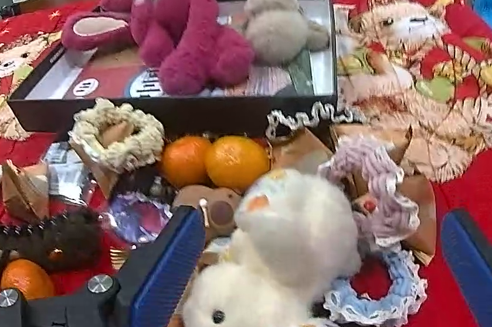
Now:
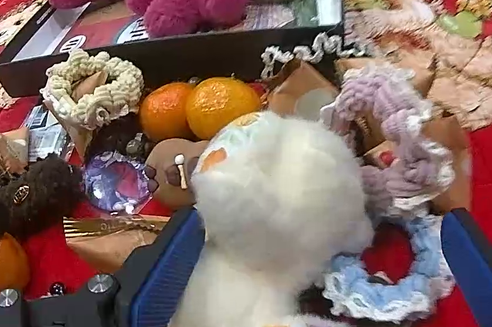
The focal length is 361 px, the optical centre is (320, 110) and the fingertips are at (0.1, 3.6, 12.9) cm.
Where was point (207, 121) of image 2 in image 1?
[226, 173]
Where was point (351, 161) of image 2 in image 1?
[348, 207]
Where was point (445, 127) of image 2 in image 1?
[415, 185]
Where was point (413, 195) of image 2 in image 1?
[389, 236]
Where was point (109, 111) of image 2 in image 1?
[138, 159]
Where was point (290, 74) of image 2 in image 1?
[296, 139]
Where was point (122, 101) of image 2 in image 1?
[149, 151]
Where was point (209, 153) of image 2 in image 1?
[252, 198]
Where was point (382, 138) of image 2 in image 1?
[365, 191]
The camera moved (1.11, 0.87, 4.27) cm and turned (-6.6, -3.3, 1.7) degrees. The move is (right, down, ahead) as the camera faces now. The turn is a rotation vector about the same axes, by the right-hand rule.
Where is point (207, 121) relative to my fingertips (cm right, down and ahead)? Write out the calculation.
Same point in image 1: (226, 173)
Lens distortion: small
With the camera's turn undone = (226, 173) rotated by (6.6, 3.3, -1.7) degrees = (250, 133)
Disparity in x = 250 - 207 = 43 px
Pixels from centre = 250 - 320 = -70 px
Depth = (focal length × move right - pixels from centre × move ahead) / disparity = (361 × 1.11 - (-70) × 4.27) / 43 = (400.71 - (-298.9)) / 43 = 699.61 / 43 = 16.3 cm
Right of the camera ≈ -5.3 cm
Down from the camera ≈ 0.5 cm
Offset = (right, down, depth) - fingertips = (-5.3, 0.5, 16.3) - (0.1, 3.6, 12.9) = (-5.4, -3.1, 3.4) cm
Between the fingers? no
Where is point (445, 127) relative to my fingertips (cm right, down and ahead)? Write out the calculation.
Same point in image 1: (415, 185)
Lens distortion: too large to triangulate
Depth by eye ≈ 13.6 cm
Right of the camera ≈ 4.9 cm
Down from the camera ≈ 0.7 cm
Offset = (right, down, depth) - fingertips = (4.9, 0.7, 13.6) - (0.1, 3.6, 12.9) = (4.8, -2.9, 0.7) cm
Between the fingers? no
